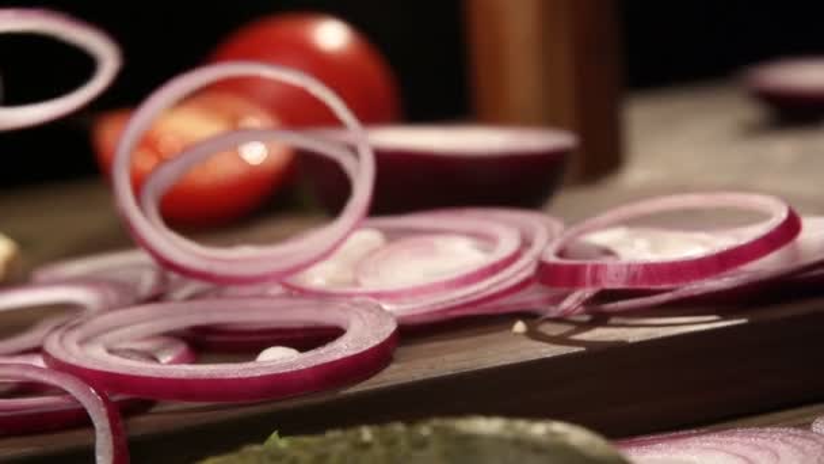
Q1. Length of the red tomato at (213,175)? I need it in centimeters. Round it.
A1. 6 centimeters

